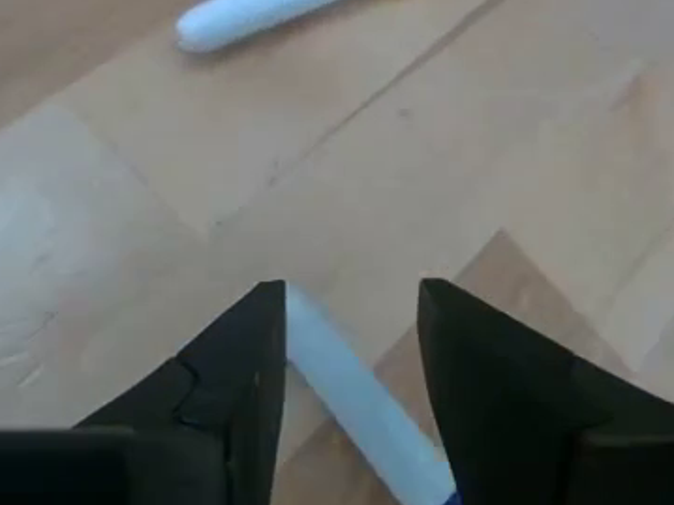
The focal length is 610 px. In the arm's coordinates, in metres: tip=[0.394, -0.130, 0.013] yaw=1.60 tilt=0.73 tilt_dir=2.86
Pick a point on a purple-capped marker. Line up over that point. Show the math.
Purple-capped marker: pixel (359, 423)
Going straight down, the gripper lands at: (334, 323)
Gap right in the picture: about 0.002 m
Gap up in the picture: about -0.019 m
Picture right, in the arm's axes = (cos(yaw), sin(yaw)) = (cos(1.60), sin(1.60)) = (-0.029, 1.000)
Picture up, in the arm's axes = (-sin(yaw), cos(yaw)) = (-1.000, -0.029)
Move = gap right * picture right + gap up * picture up = 0.002 * (-0.029, 1.000) + (-0.019) * (-1.000, -0.029) = (0.019, 0.003) m
Goal = tip + move = (0.394, -0.130) + (0.019, 0.003) = (0.413, -0.127) m
Distance to move = sqrt(0.019^2 + 0.003^2) = 0.019 m
Lined up already (within 0.02 m)? 0.019 < 0.02, so yes
